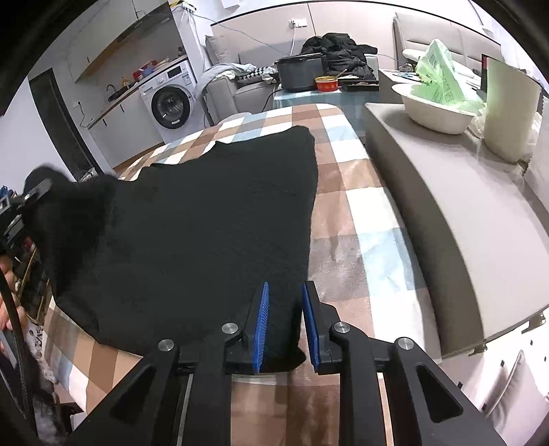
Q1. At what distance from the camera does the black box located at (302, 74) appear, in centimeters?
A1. about 95 centimeters

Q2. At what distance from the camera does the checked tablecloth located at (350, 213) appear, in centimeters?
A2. about 22 centimeters

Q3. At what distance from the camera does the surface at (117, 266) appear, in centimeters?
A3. about 22 centimeters

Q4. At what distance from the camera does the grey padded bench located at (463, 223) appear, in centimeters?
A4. about 11 centimeters

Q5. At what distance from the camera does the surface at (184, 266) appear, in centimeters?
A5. about 20 centimeters

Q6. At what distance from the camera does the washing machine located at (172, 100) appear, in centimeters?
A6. about 174 centimeters

